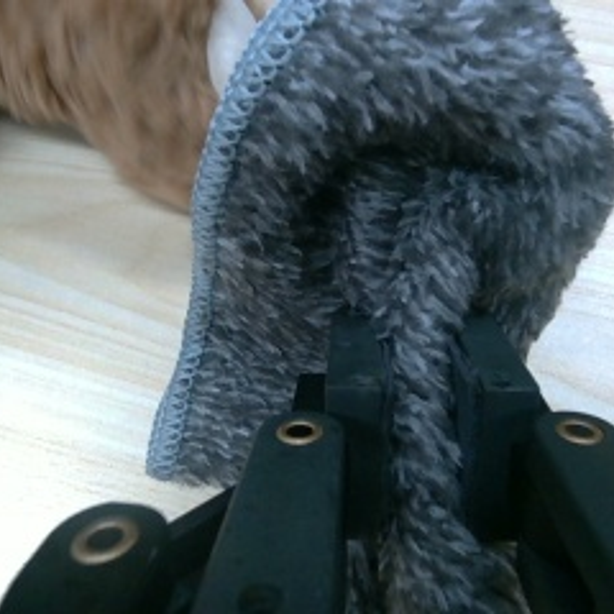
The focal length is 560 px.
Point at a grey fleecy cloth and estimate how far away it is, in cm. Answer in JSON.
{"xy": [408, 185], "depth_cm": 8.3}
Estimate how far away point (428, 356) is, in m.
0.085
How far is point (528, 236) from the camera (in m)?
0.084
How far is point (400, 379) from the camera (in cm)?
8.4
